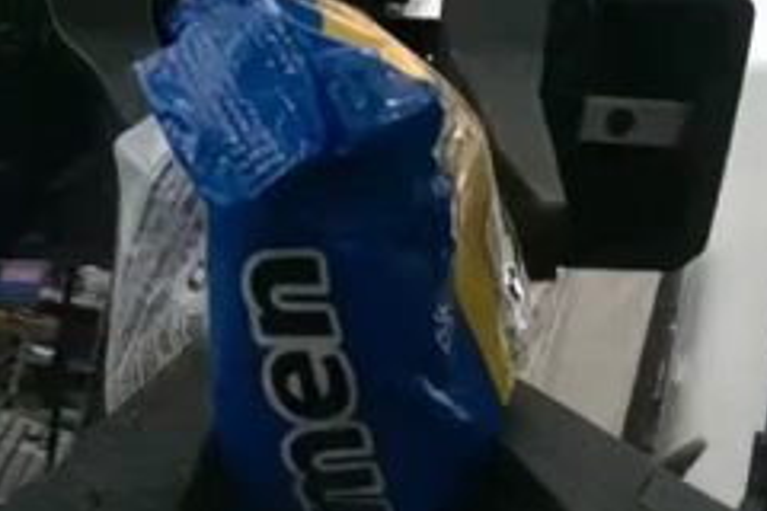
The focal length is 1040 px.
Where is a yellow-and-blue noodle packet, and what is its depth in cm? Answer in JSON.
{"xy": [327, 138], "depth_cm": 7.6}
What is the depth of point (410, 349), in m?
0.08
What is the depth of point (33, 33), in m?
0.17
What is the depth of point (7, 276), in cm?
119.0
